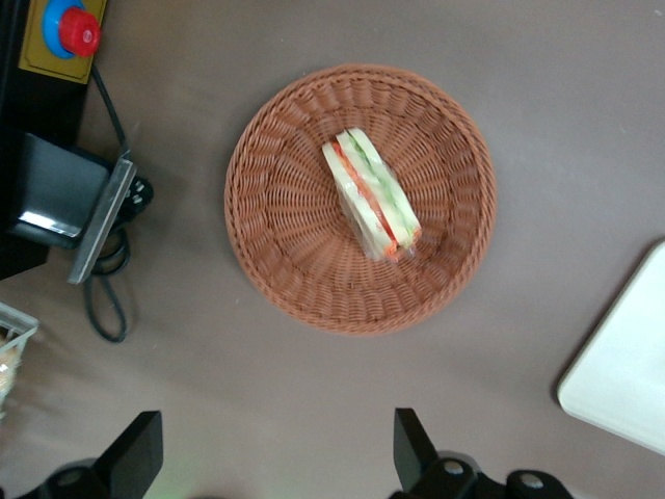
Width-wise, the basket comes in at 0.291 metres.
